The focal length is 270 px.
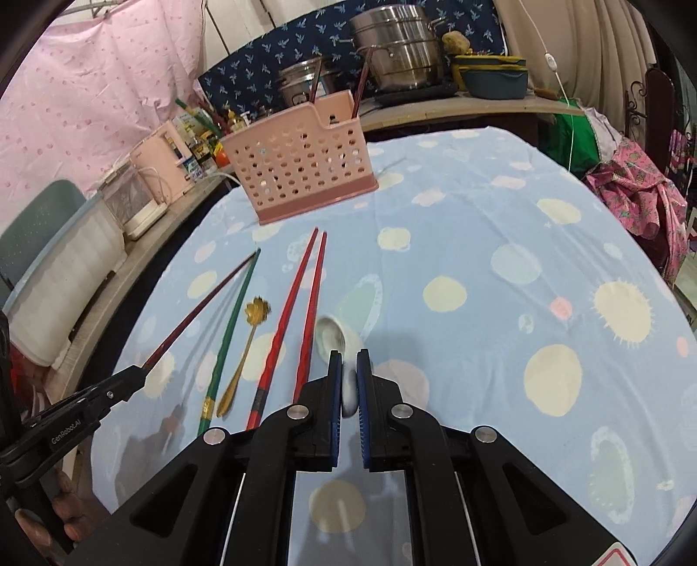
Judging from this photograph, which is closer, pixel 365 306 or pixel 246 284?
pixel 365 306

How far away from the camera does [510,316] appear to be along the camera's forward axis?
0.168m

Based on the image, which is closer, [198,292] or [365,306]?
[365,306]

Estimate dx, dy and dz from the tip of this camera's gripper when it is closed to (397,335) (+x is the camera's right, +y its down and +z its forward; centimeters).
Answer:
(3.3, -0.6, 6.1)

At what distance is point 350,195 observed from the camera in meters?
0.358

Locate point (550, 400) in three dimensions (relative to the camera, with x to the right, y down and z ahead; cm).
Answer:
(12.1, 6.5, 12.0)

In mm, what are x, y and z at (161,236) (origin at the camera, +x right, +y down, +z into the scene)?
(-399, -118, 460)

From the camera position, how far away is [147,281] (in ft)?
1.412

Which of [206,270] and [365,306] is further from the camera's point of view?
[206,270]

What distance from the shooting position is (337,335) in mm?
165

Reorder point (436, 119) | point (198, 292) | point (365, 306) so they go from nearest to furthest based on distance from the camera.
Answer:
1. point (365, 306)
2. point (198, 292)
3. point (436, 119)

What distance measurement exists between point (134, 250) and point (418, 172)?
637mm

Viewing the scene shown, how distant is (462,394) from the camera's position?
0.146 m

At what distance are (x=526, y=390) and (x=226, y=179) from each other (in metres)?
0.816

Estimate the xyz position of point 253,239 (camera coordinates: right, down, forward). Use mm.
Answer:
(-135, -74, 355)

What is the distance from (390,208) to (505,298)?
17.9 centimetres

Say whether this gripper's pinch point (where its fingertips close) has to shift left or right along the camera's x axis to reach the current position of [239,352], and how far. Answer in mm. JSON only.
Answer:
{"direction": "left", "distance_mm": 101}

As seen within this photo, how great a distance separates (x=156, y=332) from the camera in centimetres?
29.4

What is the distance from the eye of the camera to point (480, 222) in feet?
0.797

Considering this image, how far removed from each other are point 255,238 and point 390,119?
487 millimetres

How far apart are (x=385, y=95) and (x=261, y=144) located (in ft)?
2.142

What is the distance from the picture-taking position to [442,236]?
0.805ft

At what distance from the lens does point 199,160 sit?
2.736 feet

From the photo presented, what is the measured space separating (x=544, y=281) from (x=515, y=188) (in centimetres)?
15.7

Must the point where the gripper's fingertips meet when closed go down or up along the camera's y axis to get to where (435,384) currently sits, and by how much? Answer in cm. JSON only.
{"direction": "down", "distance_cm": 2.1}

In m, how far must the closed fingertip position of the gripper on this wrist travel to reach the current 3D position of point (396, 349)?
0.062

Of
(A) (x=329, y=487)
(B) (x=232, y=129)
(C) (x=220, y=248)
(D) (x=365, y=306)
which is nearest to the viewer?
(A) (x=329, y=487)
